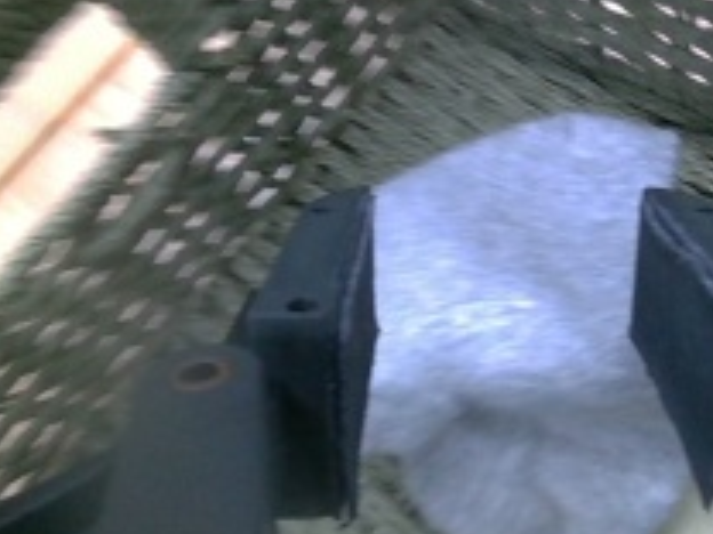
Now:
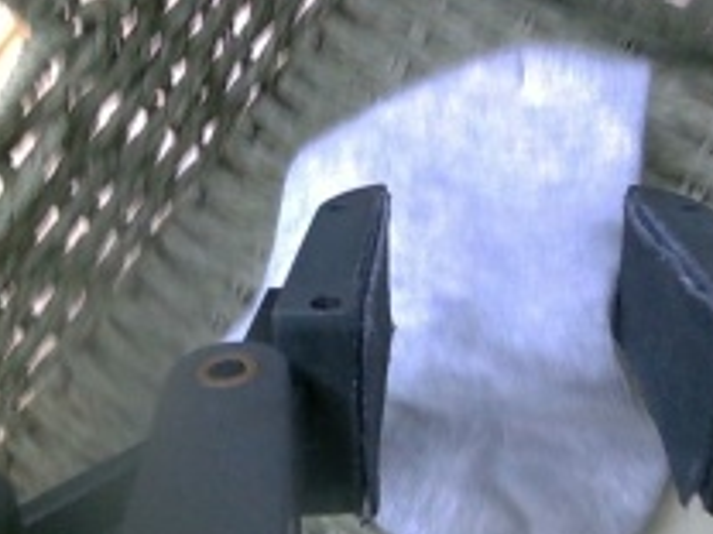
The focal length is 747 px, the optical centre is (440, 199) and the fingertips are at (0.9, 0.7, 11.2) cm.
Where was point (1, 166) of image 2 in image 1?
[123, 185]
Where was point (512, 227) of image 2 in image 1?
[566, 254]
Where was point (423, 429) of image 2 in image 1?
[472, 432]
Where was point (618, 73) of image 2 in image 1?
[651, 135]
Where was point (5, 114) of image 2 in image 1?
[138, 139]
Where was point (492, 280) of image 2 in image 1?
[553, 296]
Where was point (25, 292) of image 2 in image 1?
[120, 301]
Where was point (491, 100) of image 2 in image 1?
[544, 152]
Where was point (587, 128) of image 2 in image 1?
[628, 177]
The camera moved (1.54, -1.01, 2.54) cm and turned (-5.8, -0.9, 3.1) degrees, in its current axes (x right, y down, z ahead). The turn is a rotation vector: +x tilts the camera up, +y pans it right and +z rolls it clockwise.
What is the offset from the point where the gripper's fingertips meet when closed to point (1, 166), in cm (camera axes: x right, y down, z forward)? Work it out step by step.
Same point in image 1: (123, 185)
Lens distortion: small
Without the rotation = (123, 185) rotated by (5.8, 0.9, -3.1) degrees = (133, 126)
Parallax in x = 133 - 1 = 132 px
Pixels from centre = 133 - 440 = -307 px
Depth = (focal length * move right - pixels from centre * move ahead) / parallax = (747 * 1.54 - (-307) * 2.54) / 132 = (1150.38 - (-779.78)) / 132 = 1930.16 / 132 = 14.6 cm
Right of the camera = (x - centre x) * depth / focal length = (1 - 440) * 14.6 / 747 = -8.6 cm
Down from the camera = (y - centre y) * depth / focal length = (166 - 199) * 14.6 / 747 = -0.6 cm
Offset = (right, down, depth) - fingertips = (-8.6, -0.6, 14.6) - (0.9, 0.7, 11.2) = (-9.5, -1.3, 3.4) cm
If I closed now, would that point be between the fingertips? no
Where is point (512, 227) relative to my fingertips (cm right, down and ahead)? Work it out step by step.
Same point in image 1: (566, 254)
Lens distortion: small
Without the rotation = (566, 254) rotated by (5.8, 0.9, -3.1) degrees = (579, 171)
Parallax in x = 579 - 512 = 67 px
Pixels from centre = 579 - 440 = 139 px
Depth = (focal length * move right - pixels from centre * move ahead) / parallax = (747 * 1.54 - 139 * 2.54) / 67 = (1150.38 - 353.06) / 67 = 797.32 / 67 = 11.9 cm
Right of the camera = (x - centre x) * depth / focal length = (512 - 440) * 11.9 / 747 = 1.1 cm
Down from the camera = (y - centre y) * depth / focal length = (227 - 199) * 11.9 / 747 = 0.4 cm
Offset = (right, down, depth) - fingertips = (1.1, 0.4, 11.9) - (0.9, 0.7, 11.2) = (0.2, -0.3, 0.7) cm
If I closed now, would that point be between the fingertips? maybe
